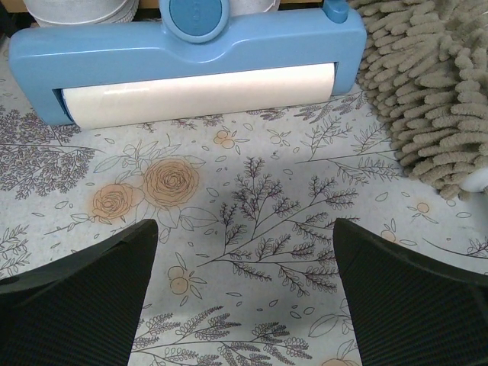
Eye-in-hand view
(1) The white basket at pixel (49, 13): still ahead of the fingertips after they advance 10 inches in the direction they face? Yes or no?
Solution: no
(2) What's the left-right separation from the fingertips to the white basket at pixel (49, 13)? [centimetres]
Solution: Maybe 12.8 centimetres left.
